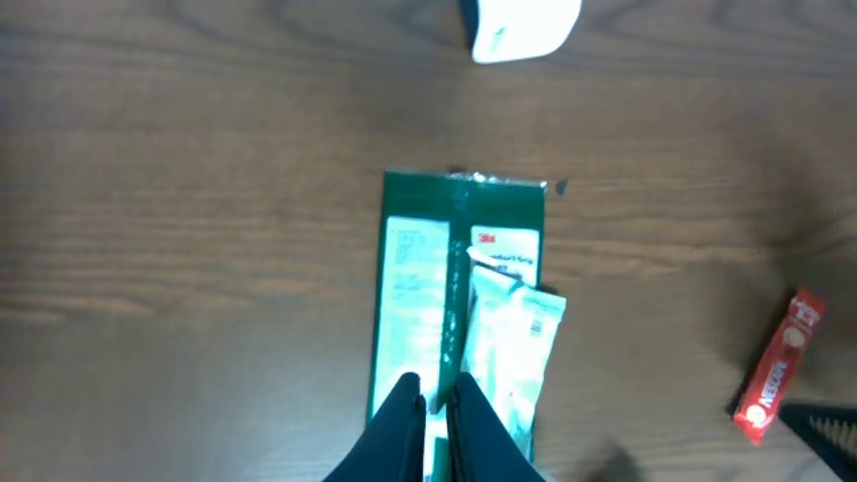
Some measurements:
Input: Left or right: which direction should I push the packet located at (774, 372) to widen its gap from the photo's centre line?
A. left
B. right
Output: B. right
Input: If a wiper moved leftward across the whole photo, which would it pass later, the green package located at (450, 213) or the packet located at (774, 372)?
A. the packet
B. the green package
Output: B. the green package
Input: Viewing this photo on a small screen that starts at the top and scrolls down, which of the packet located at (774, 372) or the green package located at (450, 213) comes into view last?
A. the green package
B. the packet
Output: B. the packet
